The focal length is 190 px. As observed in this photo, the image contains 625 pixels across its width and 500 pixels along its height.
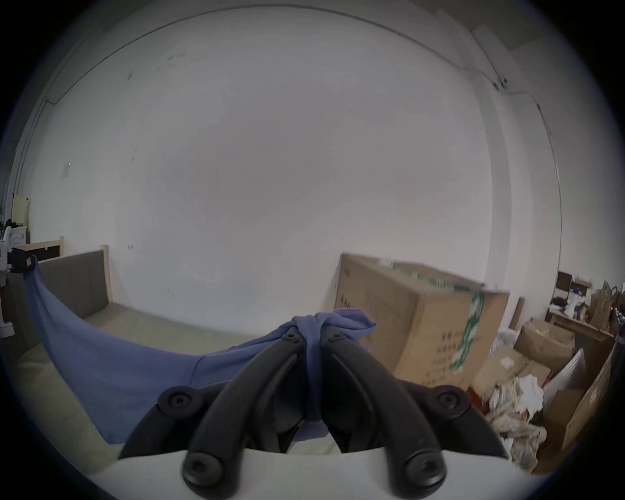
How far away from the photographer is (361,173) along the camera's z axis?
2.980ft

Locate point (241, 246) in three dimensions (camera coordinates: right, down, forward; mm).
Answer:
(-353, -17, 873)

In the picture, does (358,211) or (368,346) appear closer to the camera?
(368,346)

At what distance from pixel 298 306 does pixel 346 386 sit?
3.028ft

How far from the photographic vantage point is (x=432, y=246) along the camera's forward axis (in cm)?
103.0

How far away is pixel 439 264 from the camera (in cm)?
106.0

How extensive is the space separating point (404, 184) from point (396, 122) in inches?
16.05

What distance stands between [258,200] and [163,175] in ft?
1.970

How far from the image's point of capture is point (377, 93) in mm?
849

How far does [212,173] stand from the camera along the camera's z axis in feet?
2.642

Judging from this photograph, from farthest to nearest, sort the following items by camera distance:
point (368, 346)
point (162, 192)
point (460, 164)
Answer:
point (460, 164), point (162, 192), point (368, 346)

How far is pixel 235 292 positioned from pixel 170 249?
0.440 metres

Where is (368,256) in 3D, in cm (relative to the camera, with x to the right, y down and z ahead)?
(30.2, 3.3, 97.3)

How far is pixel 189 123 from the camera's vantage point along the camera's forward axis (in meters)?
0.738

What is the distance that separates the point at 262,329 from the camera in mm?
929

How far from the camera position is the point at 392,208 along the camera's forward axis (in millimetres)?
957

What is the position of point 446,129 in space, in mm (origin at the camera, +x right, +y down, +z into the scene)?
(984, -885, 927)

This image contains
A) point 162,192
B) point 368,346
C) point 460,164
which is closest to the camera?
point 368,346

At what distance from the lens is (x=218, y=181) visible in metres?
0.817

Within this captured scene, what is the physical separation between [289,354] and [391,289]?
0.472m

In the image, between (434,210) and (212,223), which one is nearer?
(212,223)

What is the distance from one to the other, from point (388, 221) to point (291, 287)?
631 millimetres

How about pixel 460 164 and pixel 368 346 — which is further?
pixel 460 164
